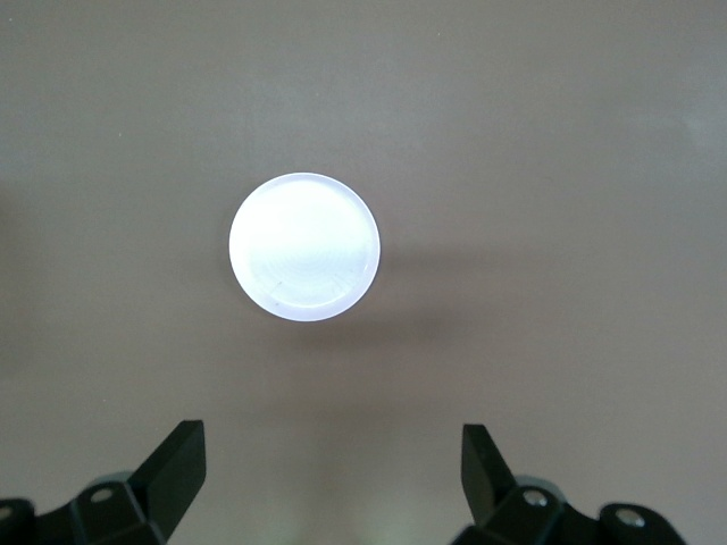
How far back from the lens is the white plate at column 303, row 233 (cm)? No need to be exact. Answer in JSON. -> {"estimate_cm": 55}
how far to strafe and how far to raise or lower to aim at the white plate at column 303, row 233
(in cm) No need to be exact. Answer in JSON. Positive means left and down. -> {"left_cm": 6, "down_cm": -7}
